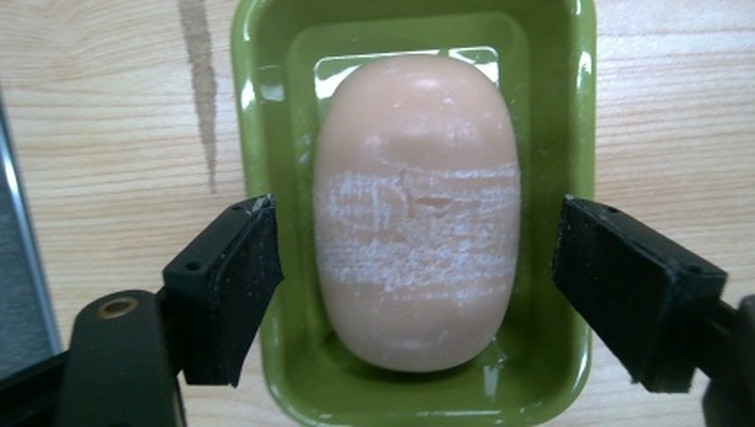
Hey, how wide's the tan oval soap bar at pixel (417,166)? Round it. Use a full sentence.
The physical width of the tan oval soap bar at pixel (417,166) comes out to 2 inches.
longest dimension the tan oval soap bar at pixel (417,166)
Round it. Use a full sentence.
In real life, the tan oval soap bar at pixel (417,166) is about 3 inches long.
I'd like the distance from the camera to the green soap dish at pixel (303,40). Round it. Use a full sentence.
Seen from the camera, the green soap dish at pixel (303,40) lies at a depth of 5 inches.
